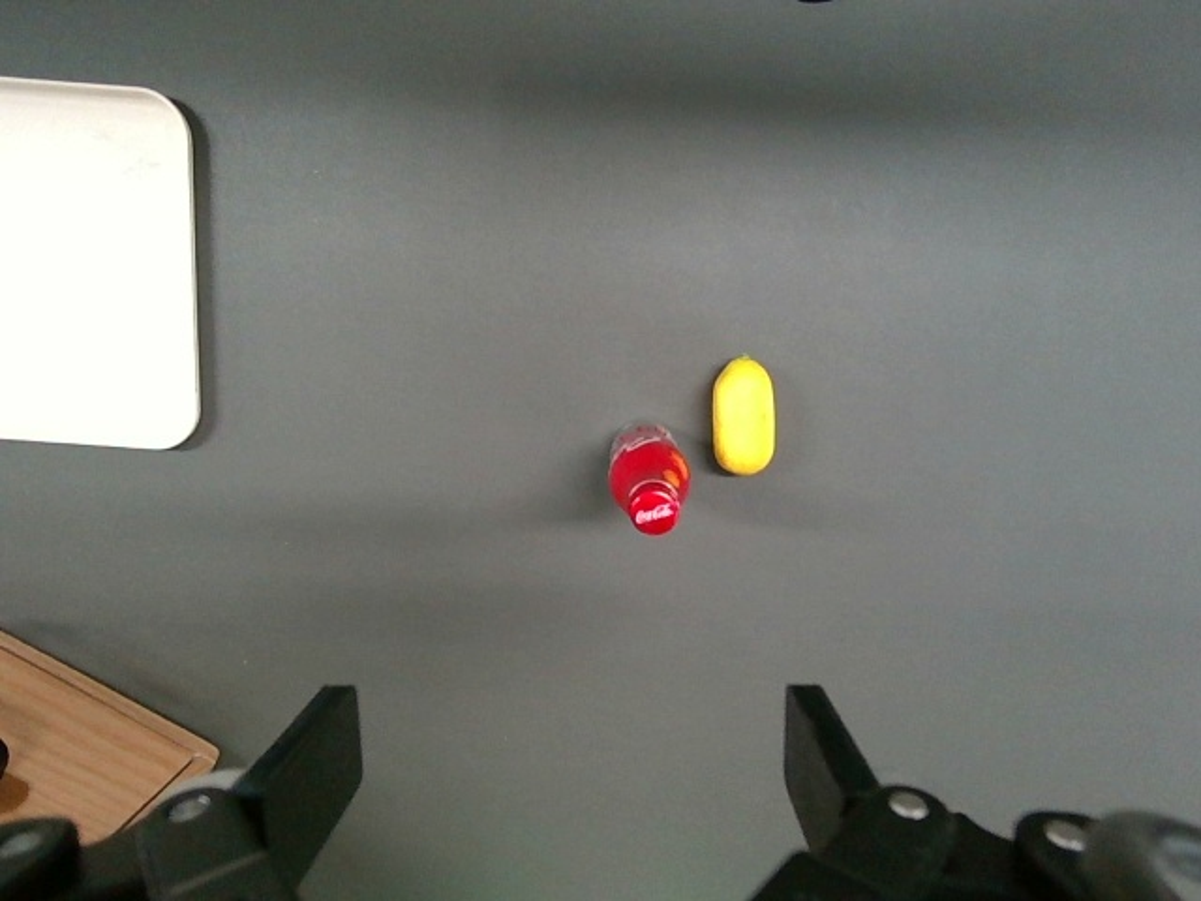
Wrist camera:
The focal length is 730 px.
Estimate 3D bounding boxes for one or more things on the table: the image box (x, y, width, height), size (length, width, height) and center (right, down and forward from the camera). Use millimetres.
red Coca-Cola bottle: [610, 422, 81, 113]; [47, 42, 186]; [31, 8, 484] mm

